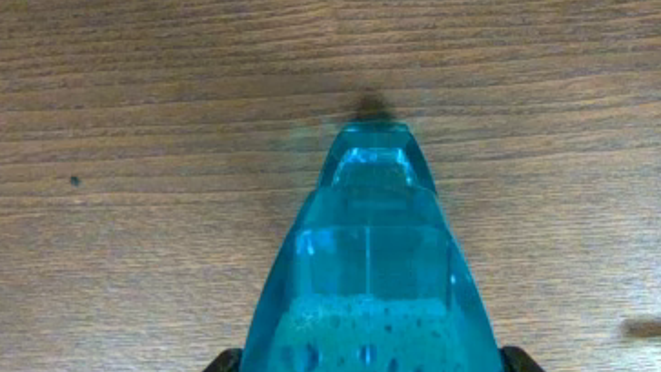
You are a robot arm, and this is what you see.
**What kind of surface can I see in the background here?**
Brown wood grain

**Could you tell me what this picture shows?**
A translucent teal object with a narrowing end and bubble-like spots sits between two dark gripper tips, with a brown wood-grain surface behind it.

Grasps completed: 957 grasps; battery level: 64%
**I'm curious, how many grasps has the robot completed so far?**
957 grasps

**Quick one: depth of the blue bottle @ column 368, row 334 in cm? A rough figure will do.**
7 centimetres.

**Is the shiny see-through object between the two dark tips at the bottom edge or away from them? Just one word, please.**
Between

